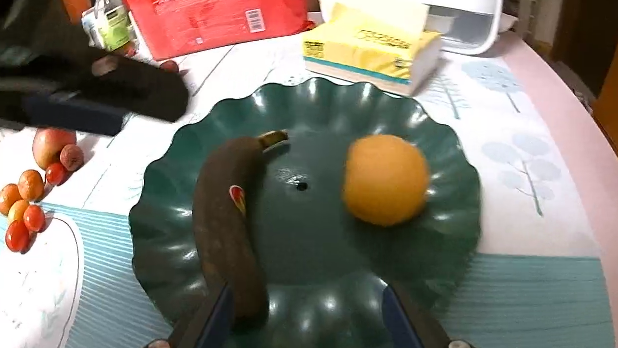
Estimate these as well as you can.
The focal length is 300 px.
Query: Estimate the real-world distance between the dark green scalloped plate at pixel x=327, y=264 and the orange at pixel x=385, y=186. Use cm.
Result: 5.7 centimeters
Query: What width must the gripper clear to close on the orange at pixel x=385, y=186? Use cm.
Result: 4.9 centimeters
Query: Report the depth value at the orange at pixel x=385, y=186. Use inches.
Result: 6.3 inches
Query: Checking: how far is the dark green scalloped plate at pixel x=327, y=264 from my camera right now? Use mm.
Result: 176 millimeters
